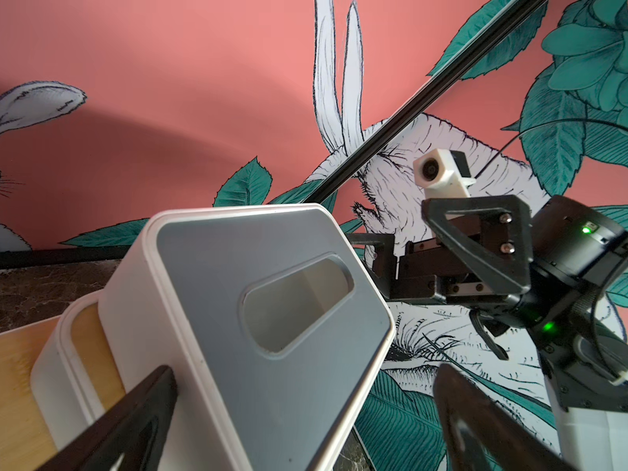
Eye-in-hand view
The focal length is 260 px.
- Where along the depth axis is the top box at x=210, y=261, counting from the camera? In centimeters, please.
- 11.5 centimeters
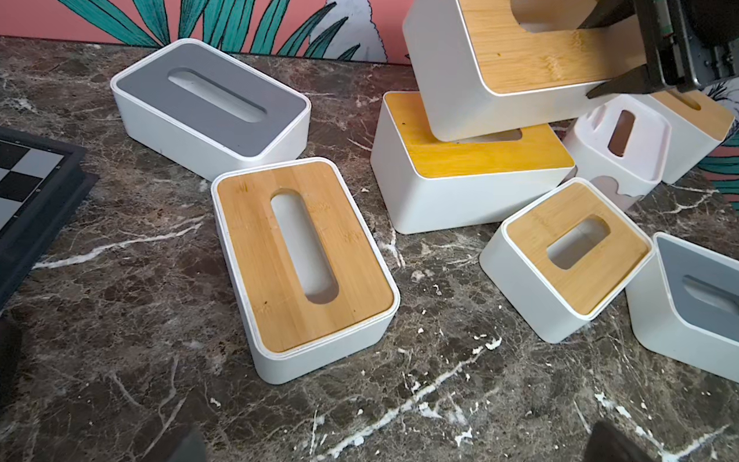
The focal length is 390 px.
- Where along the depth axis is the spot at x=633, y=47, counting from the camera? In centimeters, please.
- 31.3 centimeters
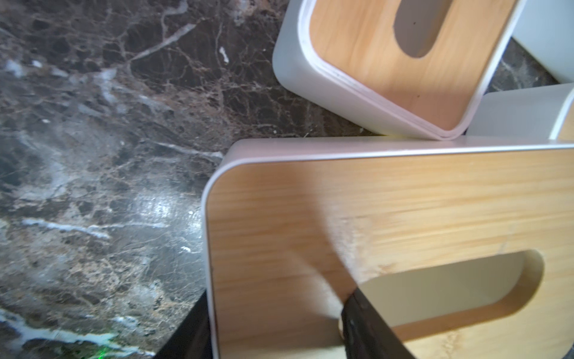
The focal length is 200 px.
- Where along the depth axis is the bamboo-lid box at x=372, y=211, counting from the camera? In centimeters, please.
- 7.1 centimeters
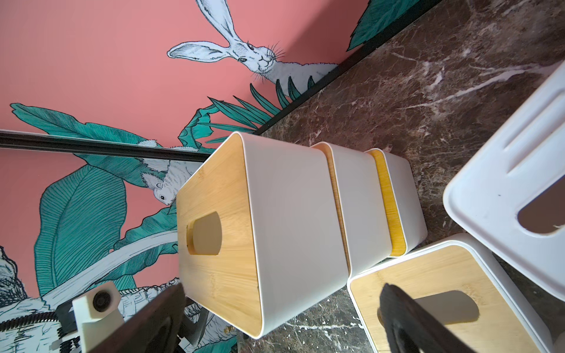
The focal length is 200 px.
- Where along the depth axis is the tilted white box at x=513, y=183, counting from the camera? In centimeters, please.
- 17.3 centimeters
